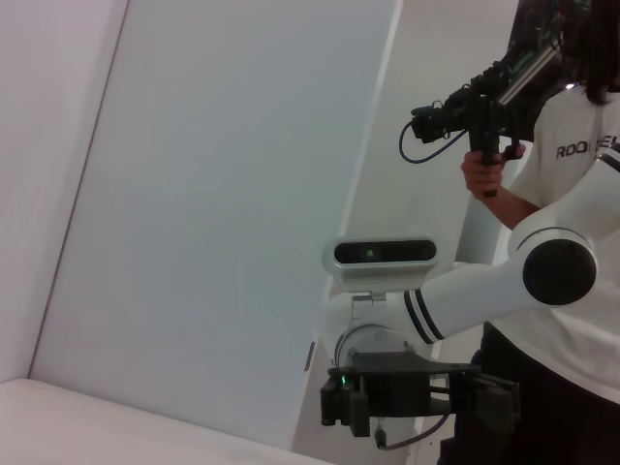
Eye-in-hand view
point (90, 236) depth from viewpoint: 84 cm
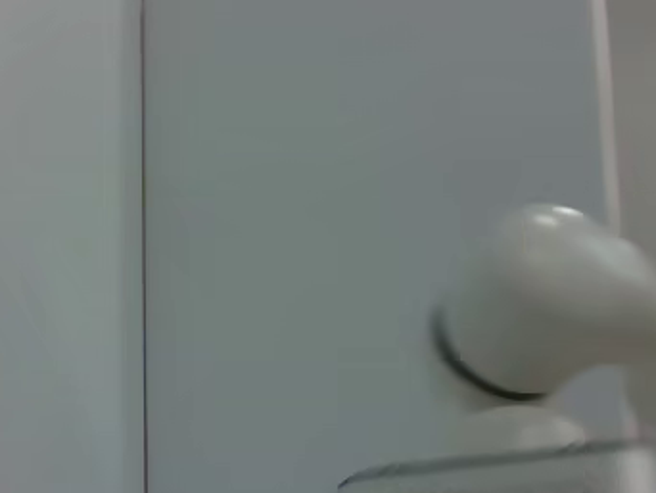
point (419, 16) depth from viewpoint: 97 cm
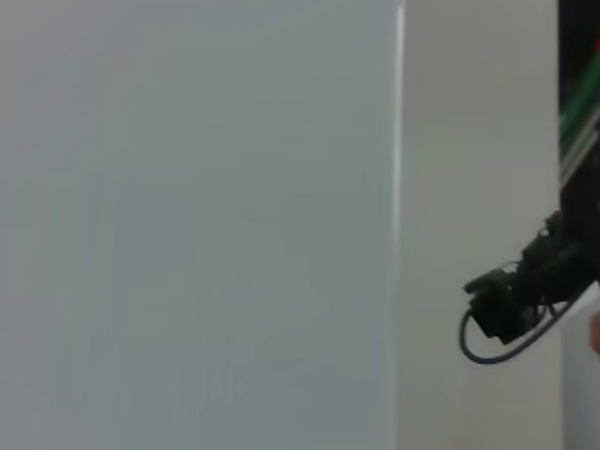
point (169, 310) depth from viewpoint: 77 cm
